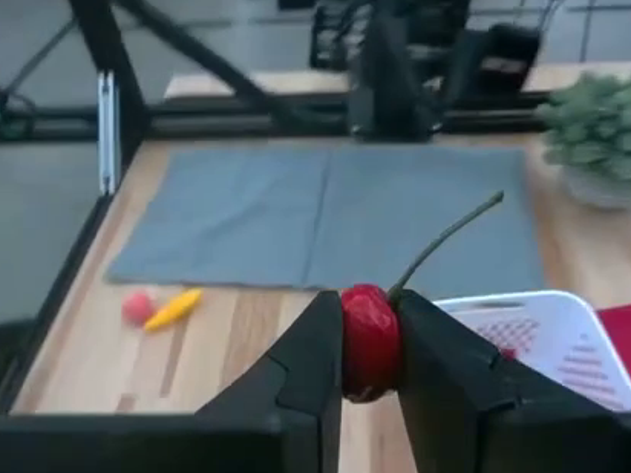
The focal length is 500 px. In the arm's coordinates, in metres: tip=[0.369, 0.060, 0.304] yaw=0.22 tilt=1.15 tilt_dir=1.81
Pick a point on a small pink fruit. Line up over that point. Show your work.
Small pink fruit: pixel (138, 303)
Where the gripper would land: (366, 308)
Error right in the image ≈ -0.198 m
Error up in the image ≈ 0.225 m
Image right, in the arm's axes = (cos(yaw), sin(yaw)) = (cos(0.22), sin(0.22)) = (0.976, 0.218)
Image up, in the arm's axes = (-sin(yaw), cos(yaw)) = (-0.218, 0.976)
Move = error right × image right + error up × image up = -0.198 × (0.976, 0.218) + 0.225 × (-0.218, 0.976) = (-0.242, 0.176) m
Target = tip + move = (0.369, 0.060) + (-0.242, 0.176) = (0.127, 0.236) m
Distance to move = √((-0.242)² + 0.176²) = 0.299 m
Lined up before moving (within 0.02 m)? 0.299 ≥ 0.02, so no
